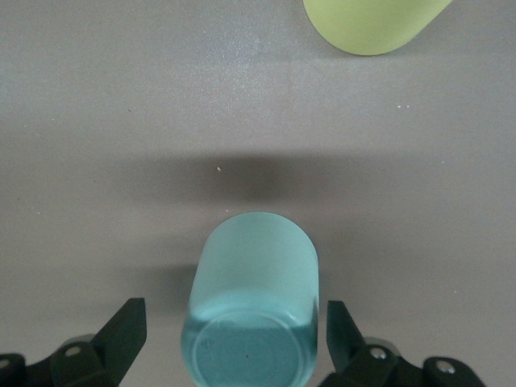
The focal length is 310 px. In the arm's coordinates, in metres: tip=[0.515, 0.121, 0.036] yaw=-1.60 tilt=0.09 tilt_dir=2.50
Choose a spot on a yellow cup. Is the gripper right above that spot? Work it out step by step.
Yellow cup: pixel (360, 27)
Where the gripper would land: (239, 308)
Offset right in the image ≈ 0.059 m
Offset up in the image ≈ 0.138 m
Image right, in the arm's axes = (cos(yaw), sin(yaw)) = (cos(-1.60), sin(-1.60)) = (-0.029, -1.000)
Image up, in the arm's axes = (-sin(yaw), cos(yaw)) = (1.000, -0.029)
Move = offset right * image right + offset up * image up = 0.059 * (-0.029, -1.000) + 0.138 * (1.000, -0.029) = (0.136, -0.063) m
New position = tip + move = (0.515, 0.121) + (0.136, -0.063) = (0.651, 0.058) m
Distance to move = sqrt(0.136^2 + (-0.063)^2) = 0.150 m
Lined up (within 0.02 m)? 0.150 >= 0.02, so no
